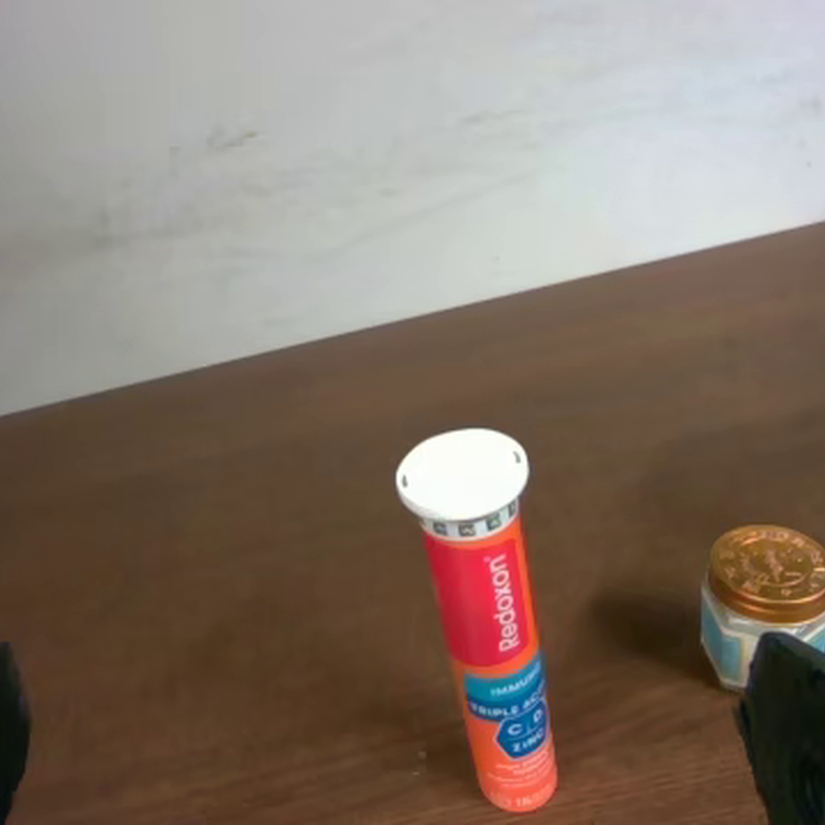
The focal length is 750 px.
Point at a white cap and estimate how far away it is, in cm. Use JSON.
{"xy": [464, 470], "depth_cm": 18.3}
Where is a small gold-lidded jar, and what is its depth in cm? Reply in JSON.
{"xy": [768, 592], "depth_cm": 24.0}
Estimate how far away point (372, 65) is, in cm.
52.9
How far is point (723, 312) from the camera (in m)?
0.525
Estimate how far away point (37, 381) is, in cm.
61.5
